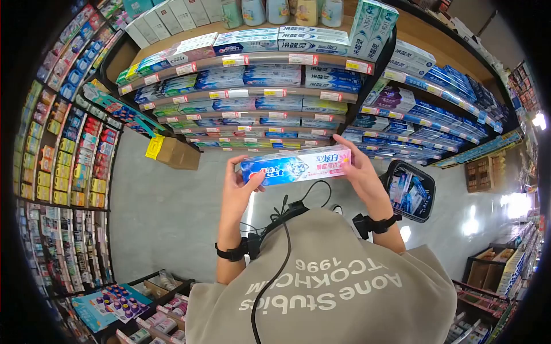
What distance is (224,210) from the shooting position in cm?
35.9

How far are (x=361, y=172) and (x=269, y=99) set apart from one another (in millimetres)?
647

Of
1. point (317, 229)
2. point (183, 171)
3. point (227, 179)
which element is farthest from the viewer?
point (183, 171)

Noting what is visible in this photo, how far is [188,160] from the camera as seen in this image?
143.1 centimetres

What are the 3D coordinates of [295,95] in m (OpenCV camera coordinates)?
(0.065, -0.389, 0.801)

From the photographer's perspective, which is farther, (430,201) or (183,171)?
(183,171)

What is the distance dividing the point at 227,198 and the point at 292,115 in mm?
744

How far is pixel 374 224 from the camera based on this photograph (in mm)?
382

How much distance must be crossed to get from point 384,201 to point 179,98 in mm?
909

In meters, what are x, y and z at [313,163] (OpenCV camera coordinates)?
(0.064, -0.024, 0.356)

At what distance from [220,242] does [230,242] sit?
24mm

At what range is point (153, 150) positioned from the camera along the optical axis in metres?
1.194

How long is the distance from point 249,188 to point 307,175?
0.122 m

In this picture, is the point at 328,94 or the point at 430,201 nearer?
the point at 328,94

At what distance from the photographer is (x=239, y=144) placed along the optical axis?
4.595 feet

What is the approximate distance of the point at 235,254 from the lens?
37.5 centimetres

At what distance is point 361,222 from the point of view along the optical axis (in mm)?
401

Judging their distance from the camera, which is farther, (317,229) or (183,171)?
(183,171)

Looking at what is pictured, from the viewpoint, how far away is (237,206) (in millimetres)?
356

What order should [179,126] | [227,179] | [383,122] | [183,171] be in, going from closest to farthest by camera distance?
[227,179] < [383,122] < [179,126] < [183,171]

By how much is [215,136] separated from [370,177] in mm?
1180

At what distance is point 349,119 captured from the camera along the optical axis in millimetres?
846

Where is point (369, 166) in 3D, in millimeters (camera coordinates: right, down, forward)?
(190, -19, 353)
